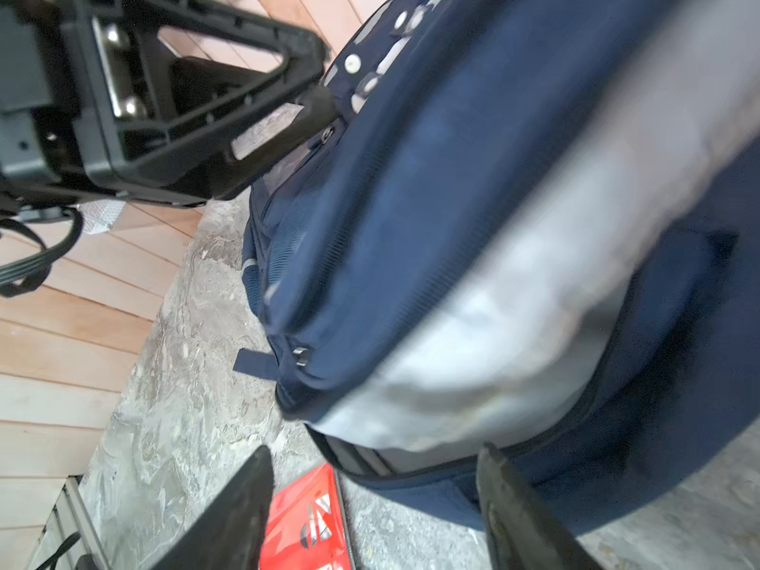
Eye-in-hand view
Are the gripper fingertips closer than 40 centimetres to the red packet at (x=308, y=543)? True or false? true
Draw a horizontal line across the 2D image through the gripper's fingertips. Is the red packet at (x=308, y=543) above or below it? below
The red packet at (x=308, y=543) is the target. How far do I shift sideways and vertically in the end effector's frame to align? left 4.4 centimetres, down 17.2 centimetres
